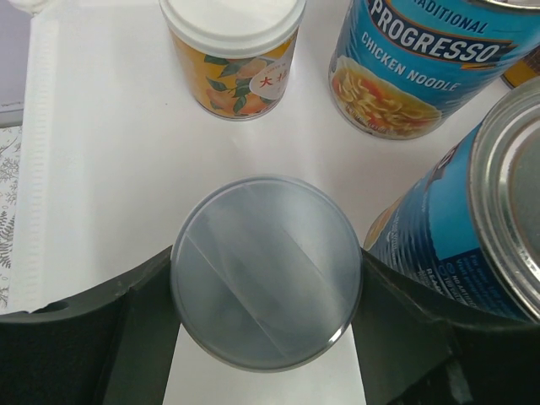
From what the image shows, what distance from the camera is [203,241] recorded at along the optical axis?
0.116m

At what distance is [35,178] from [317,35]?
0.197 m

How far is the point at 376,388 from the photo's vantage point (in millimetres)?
102

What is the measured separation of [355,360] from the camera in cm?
17.1

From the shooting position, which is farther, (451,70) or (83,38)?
(83,38)

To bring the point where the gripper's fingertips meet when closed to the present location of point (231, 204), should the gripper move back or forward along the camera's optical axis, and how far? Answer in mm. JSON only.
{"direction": "back", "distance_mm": 31}

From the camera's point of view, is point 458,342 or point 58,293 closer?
point 458,342

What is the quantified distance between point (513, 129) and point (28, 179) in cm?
22.7

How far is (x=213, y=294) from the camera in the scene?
11.2 cm

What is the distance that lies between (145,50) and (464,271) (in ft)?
0.714

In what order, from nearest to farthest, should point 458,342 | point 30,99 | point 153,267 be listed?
point 458,342 → point 153,267 → point 30,99

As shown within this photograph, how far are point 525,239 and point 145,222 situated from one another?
0.561 ft

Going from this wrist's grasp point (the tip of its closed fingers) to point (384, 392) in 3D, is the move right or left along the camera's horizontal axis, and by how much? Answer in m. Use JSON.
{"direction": "right", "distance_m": 0.037}

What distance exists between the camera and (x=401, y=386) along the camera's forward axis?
83 millimetres

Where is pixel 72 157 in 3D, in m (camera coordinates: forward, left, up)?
(0.192, 0.117, 0.029)

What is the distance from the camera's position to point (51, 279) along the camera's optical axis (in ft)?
0.570

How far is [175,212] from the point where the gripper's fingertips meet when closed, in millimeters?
67

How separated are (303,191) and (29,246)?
15.6 centimetres

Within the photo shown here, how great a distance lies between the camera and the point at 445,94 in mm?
151

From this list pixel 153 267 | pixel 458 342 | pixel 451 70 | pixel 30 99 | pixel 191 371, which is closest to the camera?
pixel 458 342

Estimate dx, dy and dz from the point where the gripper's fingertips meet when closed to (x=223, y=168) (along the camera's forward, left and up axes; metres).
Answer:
(0.049, 0.026, 0.042)

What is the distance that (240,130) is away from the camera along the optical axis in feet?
0.671

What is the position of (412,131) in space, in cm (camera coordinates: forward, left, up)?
(19.1, -8.2, 4.4)

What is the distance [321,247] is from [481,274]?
4.9 cm

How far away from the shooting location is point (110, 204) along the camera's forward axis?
0.187 metres

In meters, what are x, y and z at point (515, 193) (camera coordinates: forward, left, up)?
(0.087, -0.066, 0.004)

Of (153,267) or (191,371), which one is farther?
(191,371)
